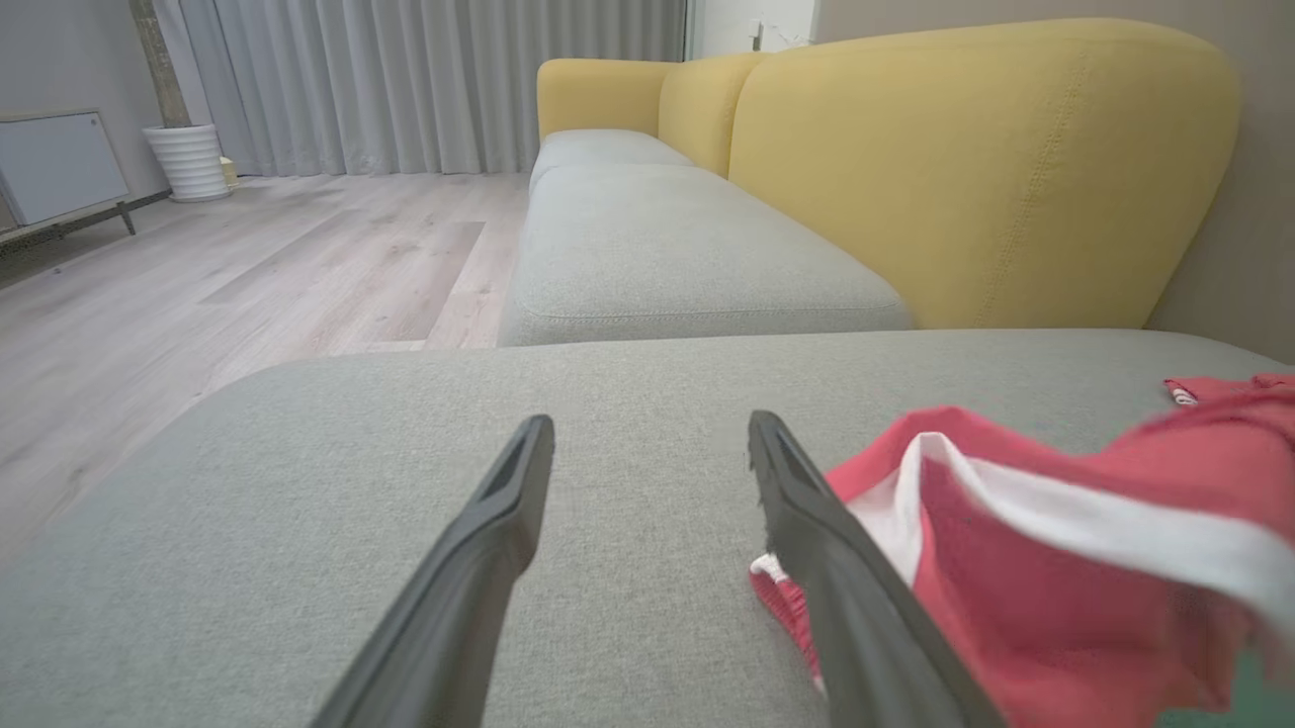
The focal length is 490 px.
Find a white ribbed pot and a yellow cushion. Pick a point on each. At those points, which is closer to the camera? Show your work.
White ribbed pot: pixel (186, 148), depth ≈ 246.9 cm
Yellow cushion: pixel (1000, 155), depth ≈ 57.9 cm
Comparison: 57.9 < 246.9
Closer to the camera: yellow cushion
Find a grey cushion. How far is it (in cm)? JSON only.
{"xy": [199, 593], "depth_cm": 22.0}
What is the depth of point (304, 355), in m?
1.17
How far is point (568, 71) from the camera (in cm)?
248.3
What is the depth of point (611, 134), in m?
2.33
